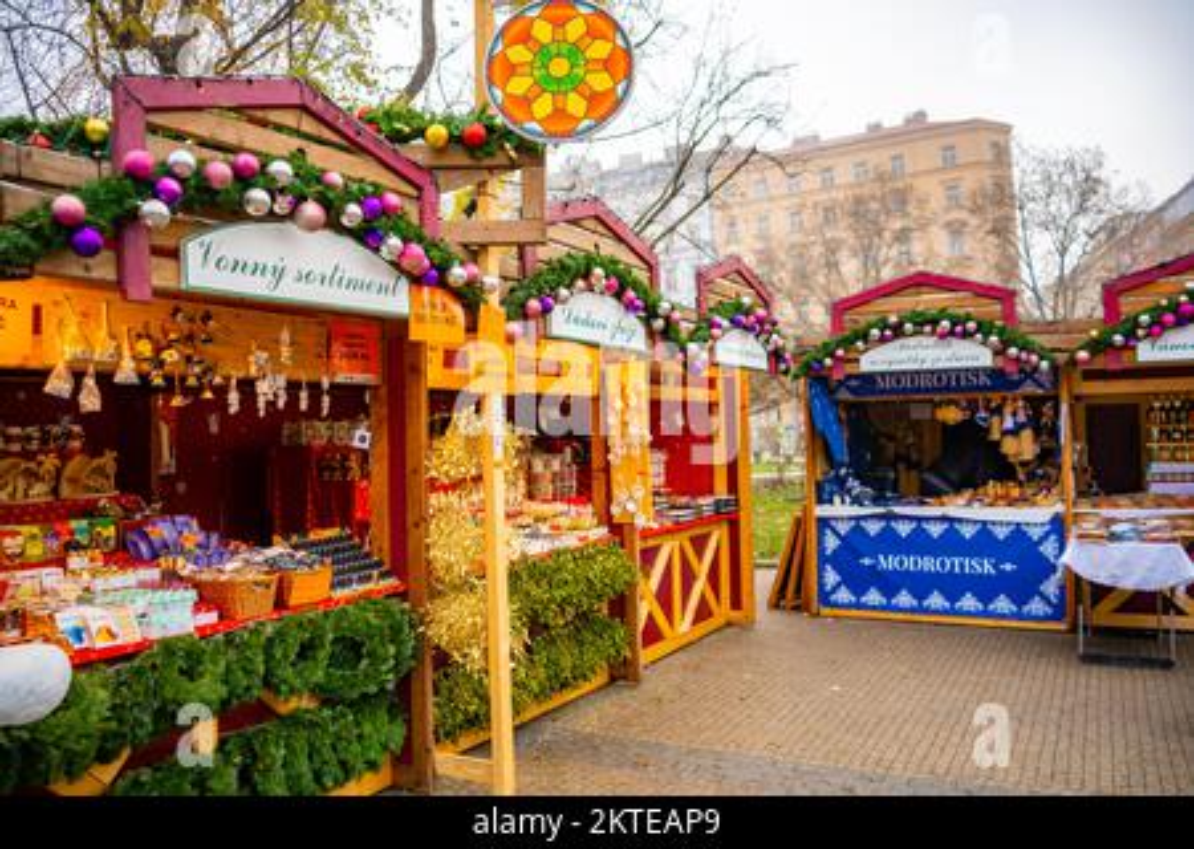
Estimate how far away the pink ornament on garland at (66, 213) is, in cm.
325.2
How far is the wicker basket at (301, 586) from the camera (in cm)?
484.4
